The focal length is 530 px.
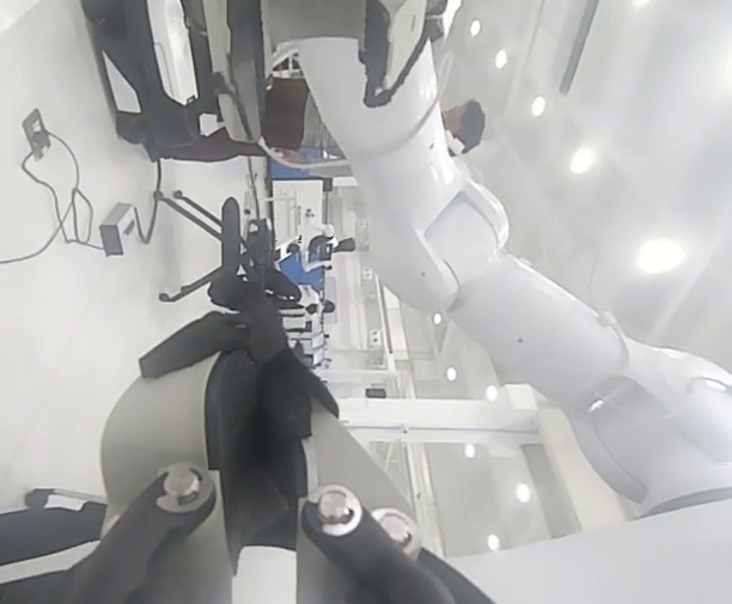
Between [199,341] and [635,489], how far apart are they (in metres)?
0.501

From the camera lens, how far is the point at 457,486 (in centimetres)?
580.1

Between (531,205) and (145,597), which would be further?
(531,205)

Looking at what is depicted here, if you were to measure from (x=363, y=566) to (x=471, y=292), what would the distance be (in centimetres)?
43.8

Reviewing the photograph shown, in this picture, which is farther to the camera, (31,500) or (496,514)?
(496,514)

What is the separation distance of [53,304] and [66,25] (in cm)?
97.5

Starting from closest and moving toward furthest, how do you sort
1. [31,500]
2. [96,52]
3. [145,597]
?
[145,597]
[31,500]
[96,52]

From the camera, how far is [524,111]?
6.443 meters

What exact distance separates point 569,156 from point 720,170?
1435 mm

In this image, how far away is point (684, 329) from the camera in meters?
5.116

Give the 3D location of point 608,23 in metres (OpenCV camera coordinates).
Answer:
(2.043, -2.399, 5.621)

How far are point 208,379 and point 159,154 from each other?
114.70 inches

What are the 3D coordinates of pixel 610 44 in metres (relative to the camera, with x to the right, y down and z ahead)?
(2.069, -2.211, 5.606)

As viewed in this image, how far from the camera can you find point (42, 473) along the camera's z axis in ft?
4.857

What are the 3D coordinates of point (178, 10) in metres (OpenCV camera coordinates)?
(-0.753, -1.113, 2.141)

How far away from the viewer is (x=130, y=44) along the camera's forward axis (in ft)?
6.602

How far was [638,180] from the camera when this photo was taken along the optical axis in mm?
5395

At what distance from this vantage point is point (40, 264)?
1.555 meters

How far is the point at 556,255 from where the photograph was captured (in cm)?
598.3

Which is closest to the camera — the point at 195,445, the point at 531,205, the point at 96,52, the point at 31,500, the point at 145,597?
the point at 145,597

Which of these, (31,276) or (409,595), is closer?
(409,595)

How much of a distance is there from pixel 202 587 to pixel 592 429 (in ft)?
1.692

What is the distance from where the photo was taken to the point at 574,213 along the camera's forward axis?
235.96 inches
